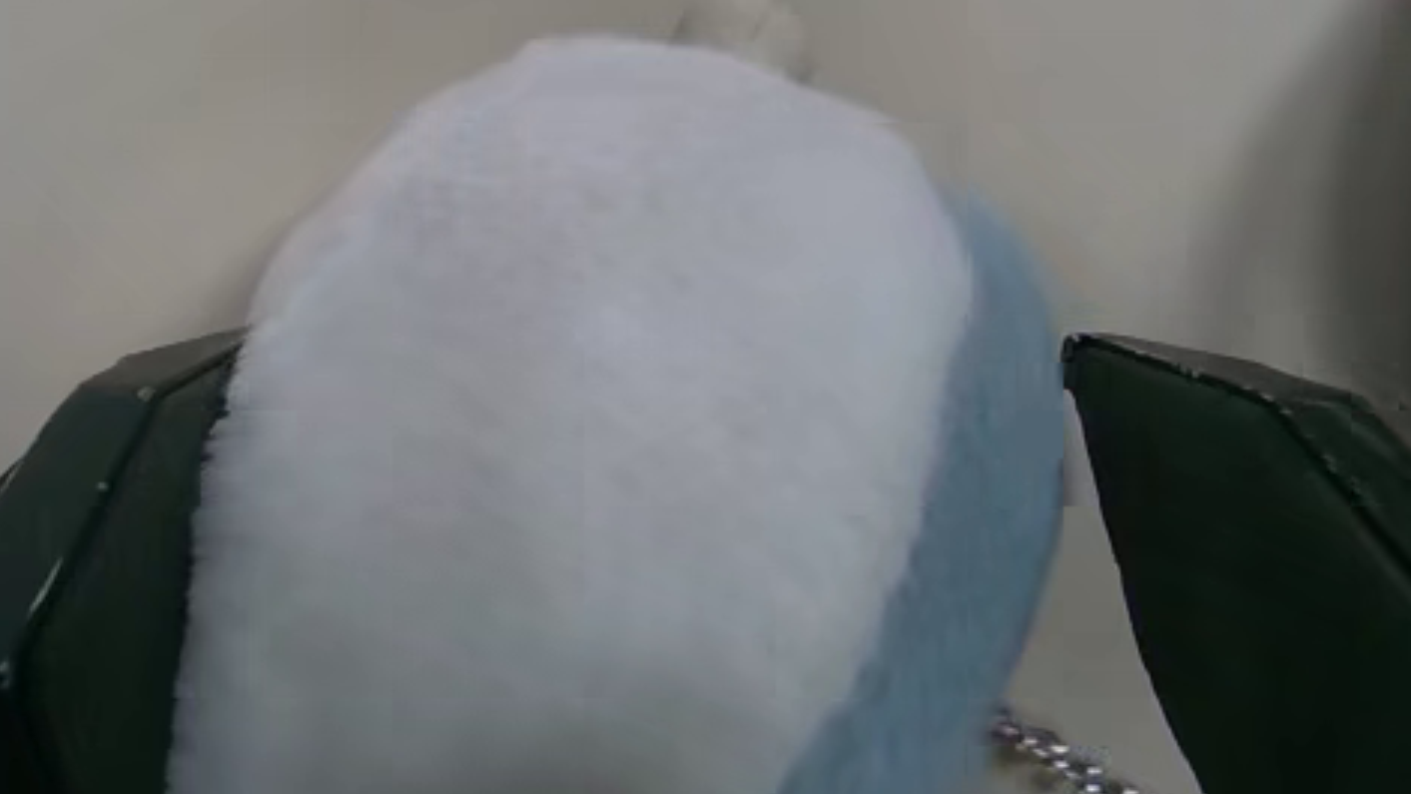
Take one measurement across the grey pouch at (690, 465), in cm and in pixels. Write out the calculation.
Real span ≈ 6.7 cm
Opposite edges: (195, 527), (1066, 419)
Apparent span = √((1066 − 195)² + (527 − 419)²) = 878 px
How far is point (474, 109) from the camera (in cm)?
9.7
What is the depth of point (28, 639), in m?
0.060
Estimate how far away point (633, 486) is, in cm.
7.9
